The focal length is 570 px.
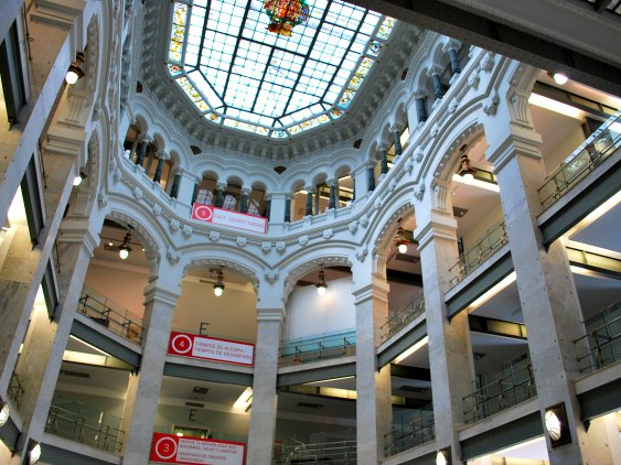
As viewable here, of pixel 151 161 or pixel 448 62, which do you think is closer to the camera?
pixel 448 62

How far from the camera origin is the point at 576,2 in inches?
276

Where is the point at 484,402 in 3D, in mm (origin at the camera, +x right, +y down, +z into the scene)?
(4474, 4374, 14545)

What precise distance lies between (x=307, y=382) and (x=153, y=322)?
246 inches

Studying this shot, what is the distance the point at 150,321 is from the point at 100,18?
11.5m

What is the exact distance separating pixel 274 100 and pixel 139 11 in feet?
23.8

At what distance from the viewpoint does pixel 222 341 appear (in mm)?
22568

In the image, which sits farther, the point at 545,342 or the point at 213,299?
the point at 213,299

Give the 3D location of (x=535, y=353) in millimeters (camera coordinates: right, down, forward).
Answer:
(4773, 2562, 12000)

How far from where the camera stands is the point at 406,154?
68.3 feet

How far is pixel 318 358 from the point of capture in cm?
2322

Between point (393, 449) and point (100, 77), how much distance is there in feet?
46.6

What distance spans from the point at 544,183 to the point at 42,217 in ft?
38.2

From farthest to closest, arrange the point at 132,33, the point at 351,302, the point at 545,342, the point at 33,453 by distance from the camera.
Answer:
the point at 351,302 → the point at 132,33 → the point at 33,453 → the point at 545,342

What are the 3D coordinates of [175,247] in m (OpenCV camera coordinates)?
(-5.57, 0.62, 23.72)

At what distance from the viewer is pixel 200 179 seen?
26.3 m

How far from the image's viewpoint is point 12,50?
331 inches

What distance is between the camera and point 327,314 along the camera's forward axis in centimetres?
2448

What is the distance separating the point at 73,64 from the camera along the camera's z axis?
12.1 metres

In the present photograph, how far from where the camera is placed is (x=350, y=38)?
22.6 metres

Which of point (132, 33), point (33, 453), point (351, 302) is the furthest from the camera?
point (351, 302)

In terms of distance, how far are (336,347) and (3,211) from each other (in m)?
15.9

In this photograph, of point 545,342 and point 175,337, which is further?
point 175,337
